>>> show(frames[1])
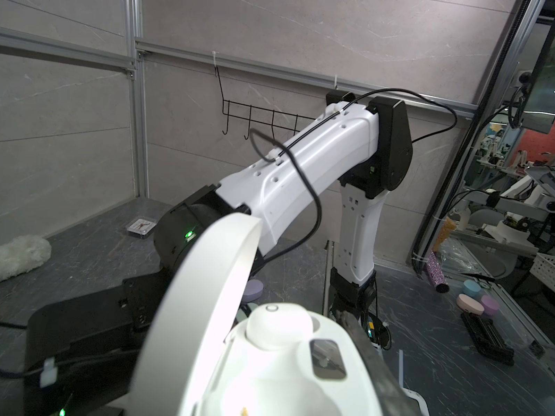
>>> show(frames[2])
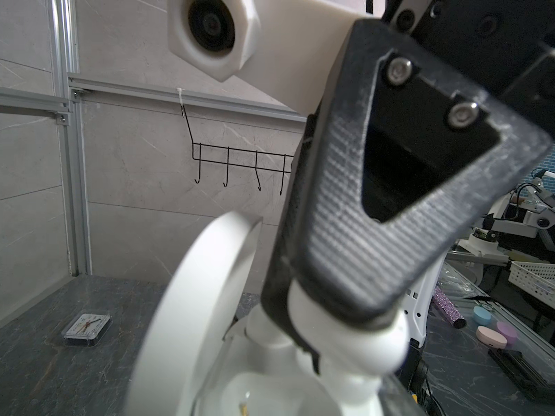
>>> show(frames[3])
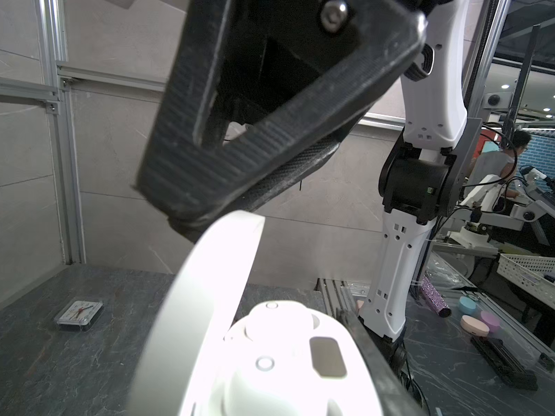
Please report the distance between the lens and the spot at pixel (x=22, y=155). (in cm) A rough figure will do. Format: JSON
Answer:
{"value_cm": 56}
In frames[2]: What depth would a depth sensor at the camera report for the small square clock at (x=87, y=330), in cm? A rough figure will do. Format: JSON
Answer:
{"value_cm": 49}
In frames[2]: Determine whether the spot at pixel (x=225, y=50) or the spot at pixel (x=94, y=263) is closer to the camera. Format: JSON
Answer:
{"value": "spot at pixel (x=225, y=50)"}
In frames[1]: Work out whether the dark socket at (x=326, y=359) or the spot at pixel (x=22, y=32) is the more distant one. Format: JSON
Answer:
{"value": "spot at pixel (x=22, y=32)"}
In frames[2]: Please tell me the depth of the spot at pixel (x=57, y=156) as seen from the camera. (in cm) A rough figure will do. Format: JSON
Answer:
{"value_cm": 61}
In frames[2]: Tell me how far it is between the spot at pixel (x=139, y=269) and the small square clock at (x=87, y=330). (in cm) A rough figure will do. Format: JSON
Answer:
{"value_cm": 25}
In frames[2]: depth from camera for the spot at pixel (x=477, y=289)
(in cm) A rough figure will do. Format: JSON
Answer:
{"value_cm": 82}
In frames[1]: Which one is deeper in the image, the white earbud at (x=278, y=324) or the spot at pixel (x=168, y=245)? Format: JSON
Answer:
{"value": "spot at pixel (x=168, y=245)"}
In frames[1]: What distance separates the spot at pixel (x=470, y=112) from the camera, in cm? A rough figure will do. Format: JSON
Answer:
{"value_cm": 57}
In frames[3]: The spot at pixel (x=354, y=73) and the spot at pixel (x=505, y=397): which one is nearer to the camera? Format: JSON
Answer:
{"value": "spot at pixel (x=354, y=73)"}
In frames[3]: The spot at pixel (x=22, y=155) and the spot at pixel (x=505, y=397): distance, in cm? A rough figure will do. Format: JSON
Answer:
{"value_cm": 114}
